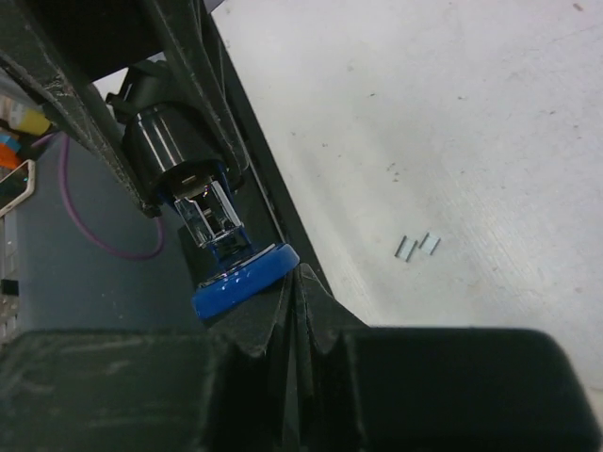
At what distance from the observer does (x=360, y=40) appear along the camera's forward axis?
46.4 cm

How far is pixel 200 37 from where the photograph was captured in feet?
0.376

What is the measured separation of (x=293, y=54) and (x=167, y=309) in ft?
1.275

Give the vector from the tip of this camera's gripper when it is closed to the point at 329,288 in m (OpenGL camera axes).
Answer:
(0.035, -0.050, -0.248)

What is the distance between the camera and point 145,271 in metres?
0.532

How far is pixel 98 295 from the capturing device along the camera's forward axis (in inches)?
22.28

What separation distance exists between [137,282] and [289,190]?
0.880 feet

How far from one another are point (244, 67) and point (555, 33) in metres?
0.386

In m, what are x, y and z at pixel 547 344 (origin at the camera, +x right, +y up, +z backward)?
(0.022, -0.011, -0.033)

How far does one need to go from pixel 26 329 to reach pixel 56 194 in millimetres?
246

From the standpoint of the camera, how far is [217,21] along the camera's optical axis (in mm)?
610

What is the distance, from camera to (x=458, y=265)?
34.3 cm

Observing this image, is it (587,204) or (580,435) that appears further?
(587,204)

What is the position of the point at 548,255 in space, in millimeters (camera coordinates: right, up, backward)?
(212, -26, -312)

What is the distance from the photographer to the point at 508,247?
328 mm

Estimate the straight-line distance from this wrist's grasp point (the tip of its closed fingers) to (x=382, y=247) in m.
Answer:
0.248

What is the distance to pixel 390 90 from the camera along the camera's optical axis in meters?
0.425

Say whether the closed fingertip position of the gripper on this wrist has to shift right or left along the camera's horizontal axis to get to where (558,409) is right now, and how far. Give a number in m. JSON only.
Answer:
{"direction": "right", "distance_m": 0.024}

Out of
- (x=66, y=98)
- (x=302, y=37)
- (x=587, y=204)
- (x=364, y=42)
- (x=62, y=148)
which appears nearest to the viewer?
(x=66, y=98)

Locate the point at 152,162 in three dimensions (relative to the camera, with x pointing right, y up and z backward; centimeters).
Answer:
(-4.5, 1.9, -11.3)

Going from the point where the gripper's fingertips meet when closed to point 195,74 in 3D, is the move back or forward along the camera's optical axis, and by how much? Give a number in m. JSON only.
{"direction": "back", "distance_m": 0.036}

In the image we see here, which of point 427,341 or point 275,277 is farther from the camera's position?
point 275,277

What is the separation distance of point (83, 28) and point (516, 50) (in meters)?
0.397

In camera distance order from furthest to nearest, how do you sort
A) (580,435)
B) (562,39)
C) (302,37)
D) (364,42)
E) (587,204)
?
1. (302,37)
2. (364,42)
3. (562,39)
4. (587,204)
5. (580,435)

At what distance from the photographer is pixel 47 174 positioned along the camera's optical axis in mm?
729

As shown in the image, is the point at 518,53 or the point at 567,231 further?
the point at 518,53

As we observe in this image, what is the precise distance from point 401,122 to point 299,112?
0.138 metres
